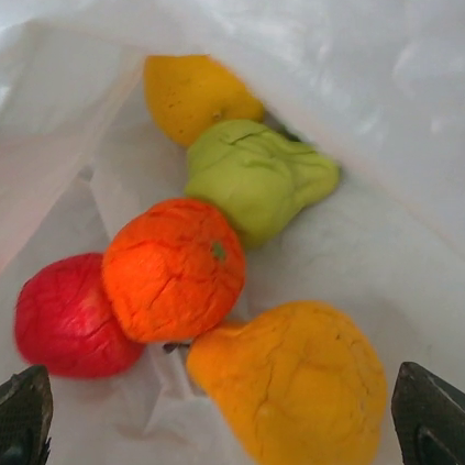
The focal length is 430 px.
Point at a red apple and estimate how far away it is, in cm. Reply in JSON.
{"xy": [70, 319], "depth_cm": 18.5}
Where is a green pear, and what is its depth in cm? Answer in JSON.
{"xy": [259, 178], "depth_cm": 20.4}
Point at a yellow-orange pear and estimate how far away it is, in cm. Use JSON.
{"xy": [296, 391], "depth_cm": 14.3}
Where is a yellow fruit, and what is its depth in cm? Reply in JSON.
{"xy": [190, 96], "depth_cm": 23.5}
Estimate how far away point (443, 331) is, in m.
0.200
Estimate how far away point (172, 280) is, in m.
0.170
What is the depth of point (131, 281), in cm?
17.2
